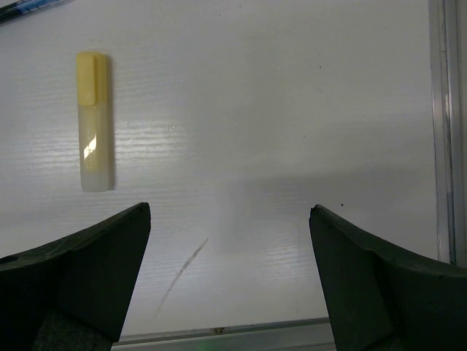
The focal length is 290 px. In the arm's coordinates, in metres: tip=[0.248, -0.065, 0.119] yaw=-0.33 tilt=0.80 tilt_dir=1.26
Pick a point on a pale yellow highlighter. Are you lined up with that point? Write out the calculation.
Pale yellow highlighter: pixel (93, 121)
Spot straight below the gripper: (236, 186)
Gap right in the picture ≈ -0.120 m
Gap up in the picture ≈ 0.056 m
Picture right, in the arm's axes = (cos(yaw), sin(yaw)) = (cos(-0.33), sin(-0.33)) = (0.946, -0.324)
Picture up, in the arm's axes = (-sin(yaw), cos(yaw)) = (0.324, 0.946)
Move = gap right × picture right + gap up × picture up = -0.120 × (0.946, -0.324) + 0.056 × (0.324, 0.946) = (-0.095, 0.092) m
Goal = tip + move = (0.248, -0.065) + (-0.095, 0.092) = (0.153, 0.027) m
Length of the move = √((-0.095)² + 0.092²) = 0.132 m
Lined up (within 0.02 m)? 0.132 ≥ 0.02, so no
